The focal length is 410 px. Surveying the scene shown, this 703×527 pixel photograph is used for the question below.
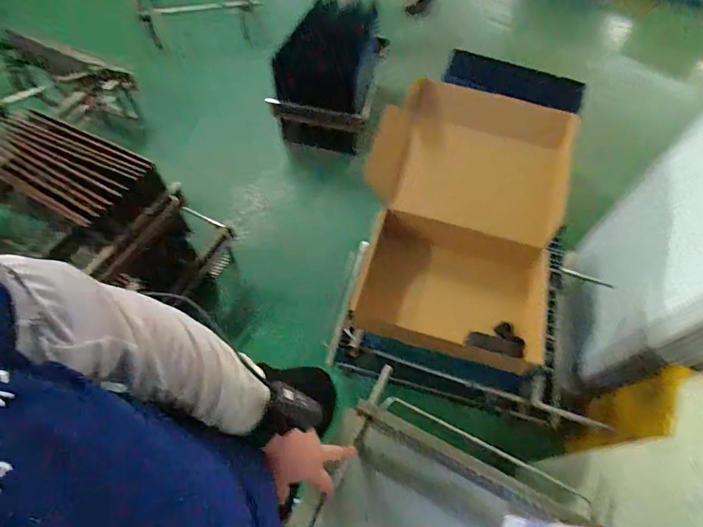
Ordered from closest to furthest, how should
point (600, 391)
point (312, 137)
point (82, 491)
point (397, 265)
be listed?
point (82, 491), point (397, 265), point (600, 391), point (312, 137)

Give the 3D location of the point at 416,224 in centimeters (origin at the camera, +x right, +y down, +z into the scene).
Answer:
(15.5, -9.1, 97.0)

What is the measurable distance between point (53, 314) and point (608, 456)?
0.826m

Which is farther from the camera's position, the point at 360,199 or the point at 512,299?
the point at 360,199

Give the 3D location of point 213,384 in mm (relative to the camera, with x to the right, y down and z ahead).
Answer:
(-142, 126, 438)

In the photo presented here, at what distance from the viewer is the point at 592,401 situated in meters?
1.235

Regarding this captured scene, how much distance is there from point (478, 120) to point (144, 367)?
929mm

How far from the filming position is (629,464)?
64.4cm

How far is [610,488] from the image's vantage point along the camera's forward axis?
652 millimetres

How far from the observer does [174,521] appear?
1.169 ft

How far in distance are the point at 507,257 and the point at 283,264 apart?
3.553 feet

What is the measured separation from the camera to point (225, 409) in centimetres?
45.2

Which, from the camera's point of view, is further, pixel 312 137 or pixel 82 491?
pixel 312 137

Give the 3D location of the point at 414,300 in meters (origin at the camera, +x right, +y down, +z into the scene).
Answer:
(0.149, 0.084, 0.951)

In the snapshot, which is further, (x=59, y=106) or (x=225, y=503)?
(x=59, y=106)

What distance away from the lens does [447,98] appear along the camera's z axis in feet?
3.117

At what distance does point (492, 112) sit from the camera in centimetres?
98.9

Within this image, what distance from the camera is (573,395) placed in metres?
1.272

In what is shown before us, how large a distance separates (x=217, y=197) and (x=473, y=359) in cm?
129.8

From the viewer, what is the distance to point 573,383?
1.273m

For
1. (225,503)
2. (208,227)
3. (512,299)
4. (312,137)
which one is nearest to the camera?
(225,503)

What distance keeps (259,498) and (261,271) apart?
1.349m

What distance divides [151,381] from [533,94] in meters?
1.753
